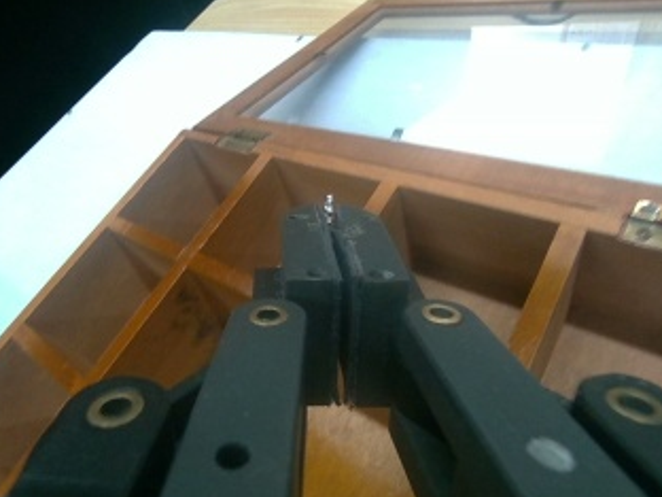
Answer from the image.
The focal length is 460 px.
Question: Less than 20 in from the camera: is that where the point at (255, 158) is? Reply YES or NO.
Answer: YES

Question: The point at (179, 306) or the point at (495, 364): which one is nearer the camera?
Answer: point at (495, 364)

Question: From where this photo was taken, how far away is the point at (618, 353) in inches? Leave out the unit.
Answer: 6.7

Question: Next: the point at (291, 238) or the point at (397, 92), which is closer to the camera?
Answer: point at (291, 238)

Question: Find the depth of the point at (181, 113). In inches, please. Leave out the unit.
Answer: 13.9

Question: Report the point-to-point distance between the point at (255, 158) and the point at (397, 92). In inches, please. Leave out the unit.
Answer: 4.6

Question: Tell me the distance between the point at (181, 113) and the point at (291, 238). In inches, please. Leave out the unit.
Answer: 11.6

